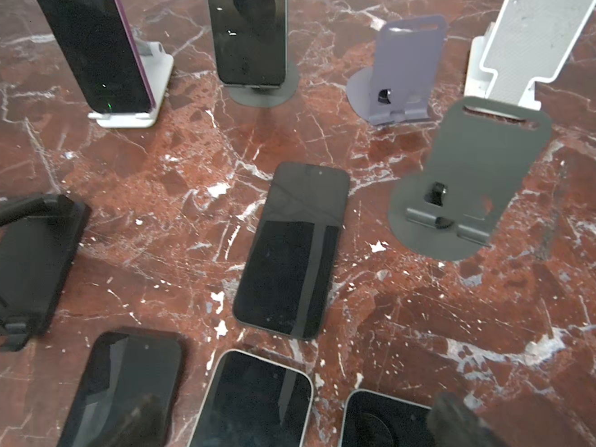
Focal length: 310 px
(1) To keep away from the grey stand at (450,202), should the gripper head left or head right?
Solution: left
(2) The white stand at (158,61) is where the grey stand at (450,202) has to end up. Which way does it move, left or right?
Solution: left
(3) To be placed on the grey stand at (450,202), does the white stand at (158,61) have to go down or up in the frame?
Solution: down
